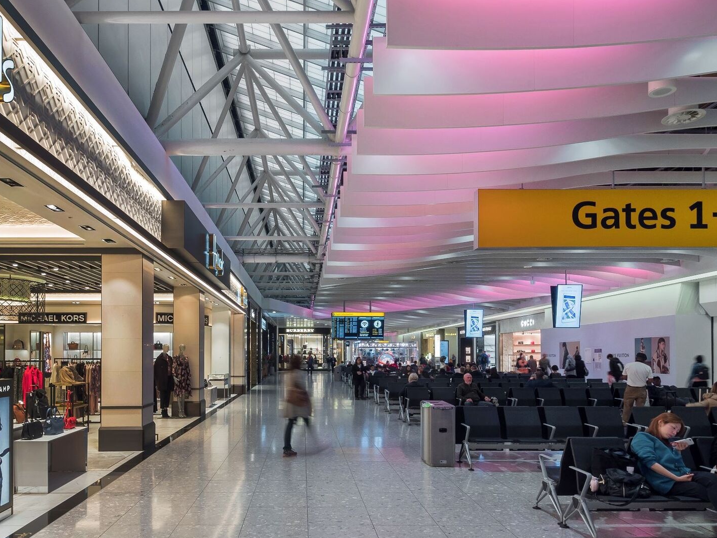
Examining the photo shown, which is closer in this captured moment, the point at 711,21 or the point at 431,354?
the point at 711,21

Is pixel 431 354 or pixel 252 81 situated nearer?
pixel 252 81

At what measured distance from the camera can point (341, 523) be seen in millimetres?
6796

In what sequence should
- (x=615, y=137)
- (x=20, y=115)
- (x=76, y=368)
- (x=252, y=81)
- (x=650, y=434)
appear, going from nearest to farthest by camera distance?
(x=20, y=115), (x=650, y=434), (x=615, y=137), (x=252, y=81), (x=76, y=368)

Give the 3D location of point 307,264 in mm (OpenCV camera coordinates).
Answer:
(-2816, -232, 37617)

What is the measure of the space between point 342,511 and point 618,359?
61.0 ft

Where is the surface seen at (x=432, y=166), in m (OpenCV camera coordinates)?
(1.02, -1.44, 9.88)

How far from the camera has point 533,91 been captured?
7003 millimetres

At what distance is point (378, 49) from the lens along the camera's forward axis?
7077 millimetres

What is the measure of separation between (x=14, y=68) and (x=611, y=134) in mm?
6487

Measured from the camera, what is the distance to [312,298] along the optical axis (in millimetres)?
50603

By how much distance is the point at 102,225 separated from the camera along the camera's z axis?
28.2ft

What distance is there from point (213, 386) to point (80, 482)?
19775 millimetres

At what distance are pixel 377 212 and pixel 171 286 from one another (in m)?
9.13

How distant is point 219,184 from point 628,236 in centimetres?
1404

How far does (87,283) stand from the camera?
18.7 meters

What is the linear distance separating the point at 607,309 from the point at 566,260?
10115mm

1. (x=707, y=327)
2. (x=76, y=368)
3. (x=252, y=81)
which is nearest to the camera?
(x=252, y=81)

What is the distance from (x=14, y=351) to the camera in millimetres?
21517

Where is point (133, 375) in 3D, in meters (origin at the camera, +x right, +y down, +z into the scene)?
(-3.81, 1.79, 11.40)

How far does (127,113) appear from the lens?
26.9 feet

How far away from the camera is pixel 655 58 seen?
6.60 metres

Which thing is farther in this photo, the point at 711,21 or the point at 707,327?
the point at 707,327
